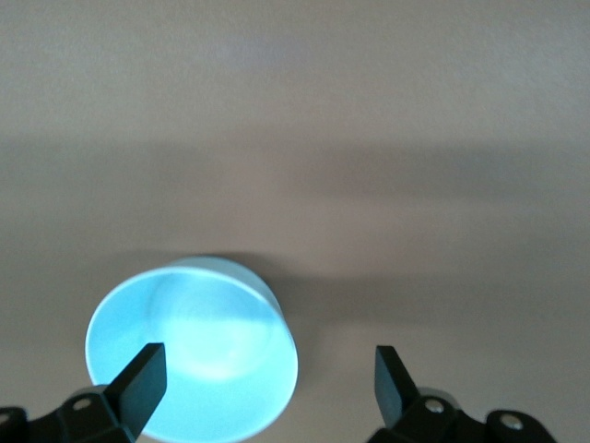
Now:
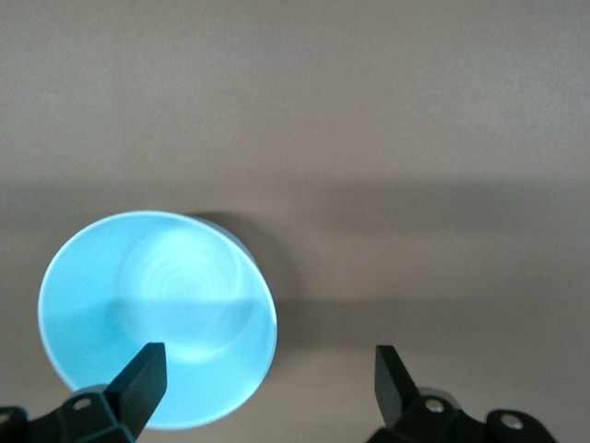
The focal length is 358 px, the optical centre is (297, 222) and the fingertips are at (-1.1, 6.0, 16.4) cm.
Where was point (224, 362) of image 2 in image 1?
[253, 379]
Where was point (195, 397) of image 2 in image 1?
[230, 413]
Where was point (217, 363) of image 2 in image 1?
[247, 380]
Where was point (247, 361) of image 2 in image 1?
[274, 381]
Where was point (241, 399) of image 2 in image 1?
[273, 413]
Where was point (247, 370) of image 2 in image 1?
[276, 386]
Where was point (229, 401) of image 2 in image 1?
[263, 415]
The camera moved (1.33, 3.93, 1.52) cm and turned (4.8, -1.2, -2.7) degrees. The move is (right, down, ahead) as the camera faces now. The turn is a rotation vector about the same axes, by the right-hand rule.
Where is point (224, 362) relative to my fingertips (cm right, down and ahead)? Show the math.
Match in image 1: (253, 379)
Lens distortion: small
Without the rotation = (253, 379) rotated by (-4.8, 1.2, 2.7) degrees = (251, 414)
Parallax in y = 414 - 362 = 52 px
Pixels from centre = 414 - 222 = 192 px
Depth = (focal length * move down - pixels from centre * move ahead) / parallax = (358 * 3.93 - 192 * 1.52) / 52 = (1406.94 - 291.84) / 52 = 1115.1 / 52 = 21.4 cm
Right of the camera = (x - centre x) * depth / focal length = (224 - 297) * 21.4 / 358 = -4.4 cm
Down from the camera = (y - centre y) * depth / focal length = (362 - 222) * 21.4 / 358 = 8.4 cm
Offset = (right, down, depth) - fingertips = (-4.4, 8.4, 21.4) - (-1.1, 6.0, 16.4) = (-3.3, 2.4, 5.0) cm
Would the fingertips close on that exact spot? no
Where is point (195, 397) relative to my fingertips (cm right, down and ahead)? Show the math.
Match in image 1: (230, 413)
Lens distortion: small
Without the rotation = (230, 413) rotated by (-4.8, 1.2, 2.7) degrees = (225, 449)
Parallax in y = 449 - 397 = 52 px
Pixels from centre = 449 - 222 = 227 px
Depth = (focal length * move down - pixels from centre * move ahead) / parallax = (358 * 3.93 - 227 * 1.52) / 52 = (1406.94 - 345.04) / 52 = 1061.9 / 52 = 20.4 cm
Right of the camera = (x - centre x) * depth / focal length = (195 - 297) * 20.4 / 358 = -5.8 cm
Down from the camera = (y - centre y) * depth / focal length = (397 - 222) * 20.4 / 358 = 10.0 cm
Offset = (right, down, depth) - fingertips = (-5.8, 10.0, 20.4) - (-1.1, 6.0, 16.4) = (-4.7, 4.0, 4.0) cm
Would the fingertips close on that exact spot? no
